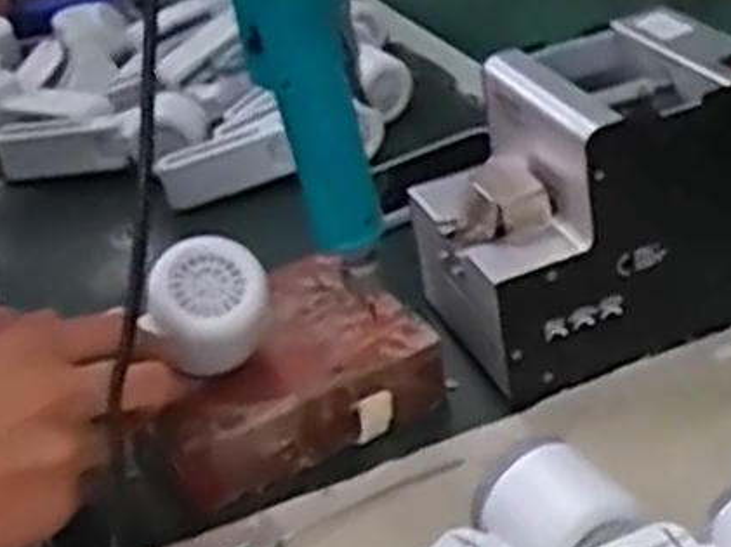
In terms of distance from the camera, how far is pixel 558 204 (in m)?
0.584

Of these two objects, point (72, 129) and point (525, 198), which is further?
point (72, 129)

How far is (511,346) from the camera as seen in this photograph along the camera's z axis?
574 mm

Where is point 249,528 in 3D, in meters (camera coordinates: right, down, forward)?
(-0.054, 0.118, 0.543)

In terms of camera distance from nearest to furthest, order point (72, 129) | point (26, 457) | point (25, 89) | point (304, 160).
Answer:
point (26, 457)
point (304, 160)
point (72, 129)
point (25, 89)

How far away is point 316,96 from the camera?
0.502 m

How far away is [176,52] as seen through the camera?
2.989 feet

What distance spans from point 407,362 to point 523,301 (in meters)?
0.067

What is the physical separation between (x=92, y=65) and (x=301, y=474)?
48.5 centimetres

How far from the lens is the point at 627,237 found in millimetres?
565

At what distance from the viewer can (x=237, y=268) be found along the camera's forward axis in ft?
1.852

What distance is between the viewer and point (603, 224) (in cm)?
55.9

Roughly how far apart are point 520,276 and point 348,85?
128mm

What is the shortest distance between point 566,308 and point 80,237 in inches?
17.27

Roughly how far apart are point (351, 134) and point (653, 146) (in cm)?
14.5

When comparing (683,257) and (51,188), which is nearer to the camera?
(683,257)

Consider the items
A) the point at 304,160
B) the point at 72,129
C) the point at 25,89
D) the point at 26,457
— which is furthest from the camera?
the point at 25,89

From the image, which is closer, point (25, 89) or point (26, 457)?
point (26, 457)

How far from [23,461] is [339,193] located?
17.9cm

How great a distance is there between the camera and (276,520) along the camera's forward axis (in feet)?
1.801

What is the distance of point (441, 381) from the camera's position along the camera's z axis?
613 mm

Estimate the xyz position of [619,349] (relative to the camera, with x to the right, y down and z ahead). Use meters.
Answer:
(0.132, 0.039, 0.597)

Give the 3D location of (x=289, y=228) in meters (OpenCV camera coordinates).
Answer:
(-0.056, -0.033, 0.847)
